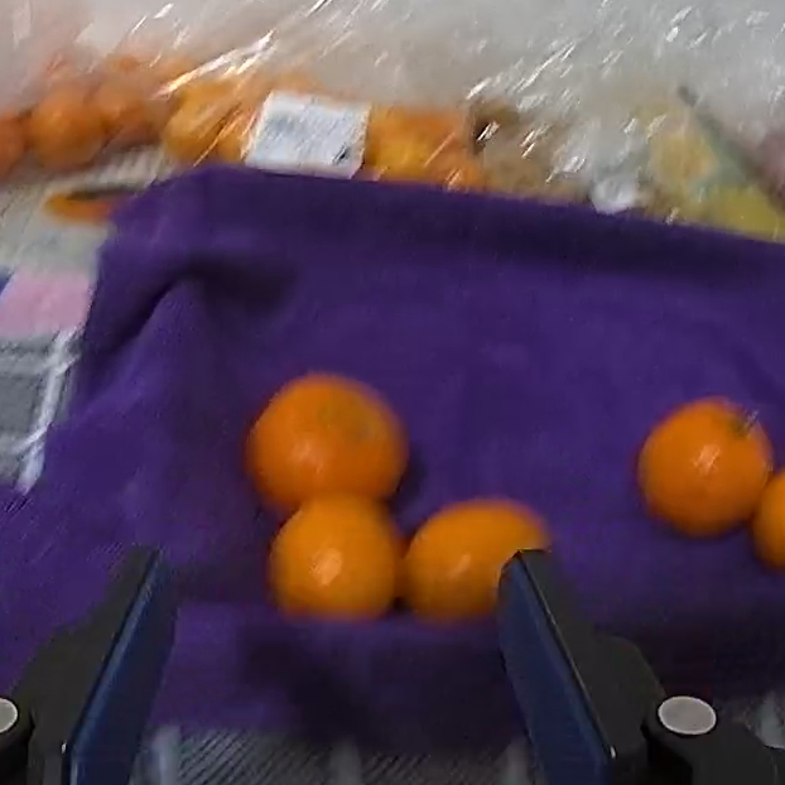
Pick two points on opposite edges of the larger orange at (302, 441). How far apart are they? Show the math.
Real span ≈ 4.4 cm
Edge pixels: (246, 448), (403, 431)
Span in the image = sqrt((403 - 246)^2 + (448 - 431)^2) = 158 px
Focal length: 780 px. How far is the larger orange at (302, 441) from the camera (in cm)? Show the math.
Distance = focal length * real span / span in the image = 780 * 4.4 / 158 = 21.7 cm
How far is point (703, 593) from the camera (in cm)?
17.6
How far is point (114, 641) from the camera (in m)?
0.090
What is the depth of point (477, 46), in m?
0.383
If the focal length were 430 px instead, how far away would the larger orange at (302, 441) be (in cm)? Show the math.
Distance = focal length * real span / span in the image = 430 * 4.4 / 158 = 12.0 cm
